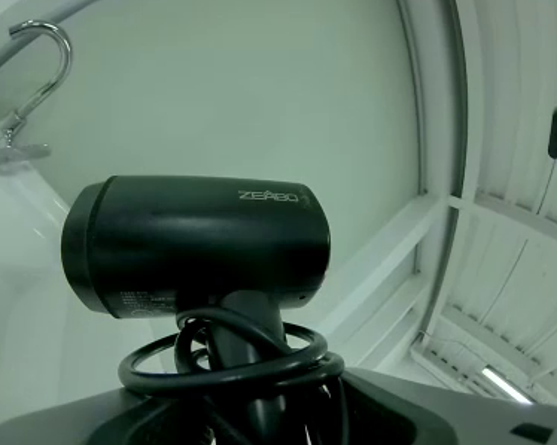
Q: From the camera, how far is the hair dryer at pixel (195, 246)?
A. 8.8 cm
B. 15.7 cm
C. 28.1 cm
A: A
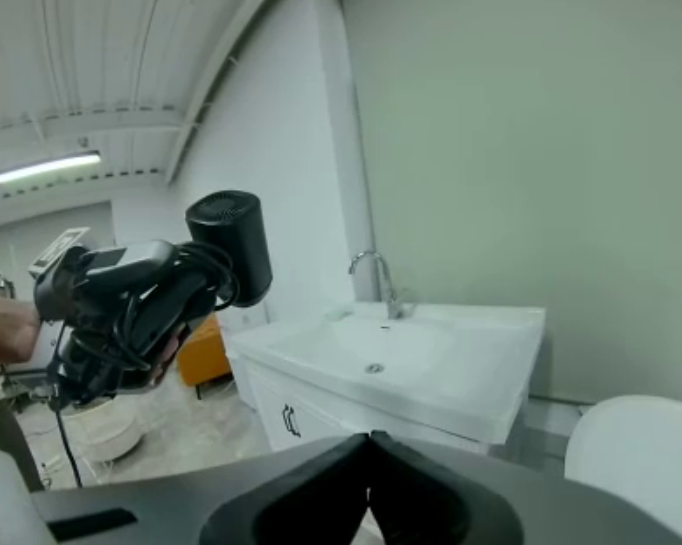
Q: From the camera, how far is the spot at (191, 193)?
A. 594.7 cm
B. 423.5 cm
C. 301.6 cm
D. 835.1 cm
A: C
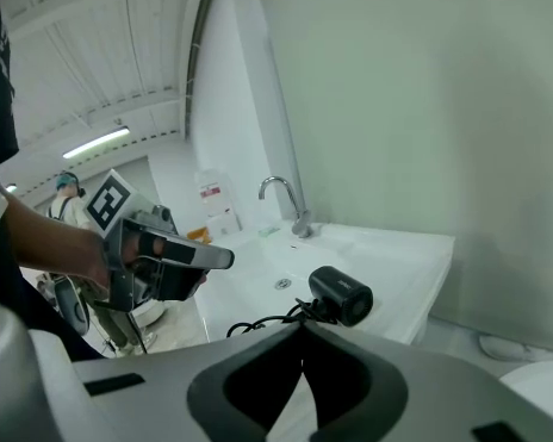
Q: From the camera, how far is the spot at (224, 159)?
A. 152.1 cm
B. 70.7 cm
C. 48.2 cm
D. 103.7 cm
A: A
